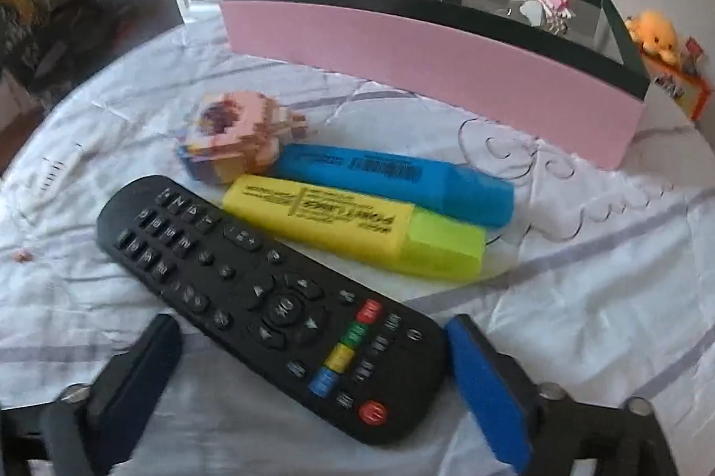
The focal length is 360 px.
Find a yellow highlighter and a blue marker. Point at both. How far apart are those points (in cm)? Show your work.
Yellow highlighter: at (397, 236), depth ≈ 12.0 cm
Blue marker: at (465, 194), depth ≈ 12.6 cm
Offset across the image ≈ 3.2 cm
Depth offset = 12.6 - 12.0 = 0.6 cm
Distance = √(offset across the image² + depth offset²) = √(3.2² + 0.6²) = 3.3 cm
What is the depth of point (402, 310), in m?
0.105
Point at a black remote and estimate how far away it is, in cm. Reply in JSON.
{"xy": [364, 361], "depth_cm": 9.7}
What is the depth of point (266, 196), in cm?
14.0
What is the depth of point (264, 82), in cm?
21.4
